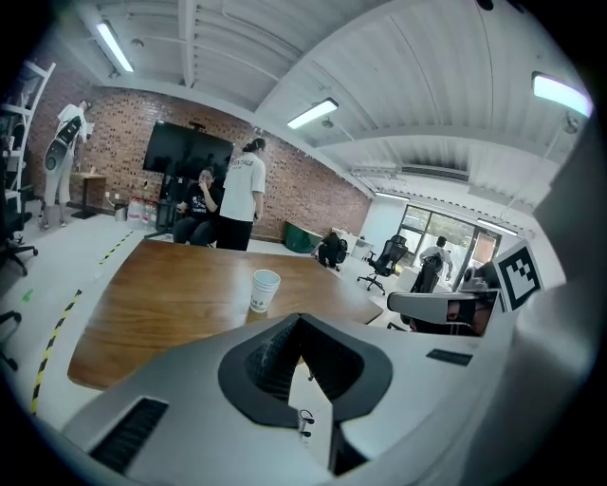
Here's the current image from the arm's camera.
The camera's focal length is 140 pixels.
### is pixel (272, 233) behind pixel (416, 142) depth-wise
yes

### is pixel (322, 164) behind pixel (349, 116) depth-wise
yes

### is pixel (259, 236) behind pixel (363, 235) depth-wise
no

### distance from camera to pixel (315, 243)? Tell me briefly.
The camera is 379 cm from pixel (315, 243).

